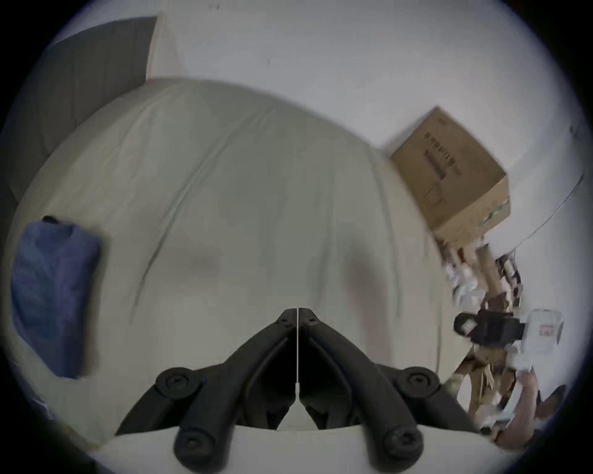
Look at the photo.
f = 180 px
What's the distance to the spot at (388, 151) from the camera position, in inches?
That's 37.4 inches.

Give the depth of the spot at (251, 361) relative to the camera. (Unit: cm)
Roughly 5.8 centimeters.

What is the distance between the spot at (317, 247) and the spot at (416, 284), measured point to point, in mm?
Estimated: 338 millimeters.

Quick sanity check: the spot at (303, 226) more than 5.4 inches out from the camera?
yes

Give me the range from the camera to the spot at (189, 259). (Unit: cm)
It's 19.4 centimeters away.

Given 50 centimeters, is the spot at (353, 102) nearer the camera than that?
no

